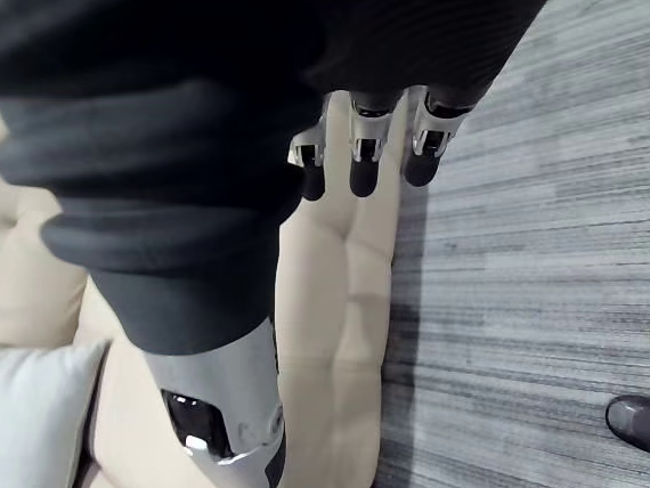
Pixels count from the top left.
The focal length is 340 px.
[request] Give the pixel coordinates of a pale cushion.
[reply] [13, 431]
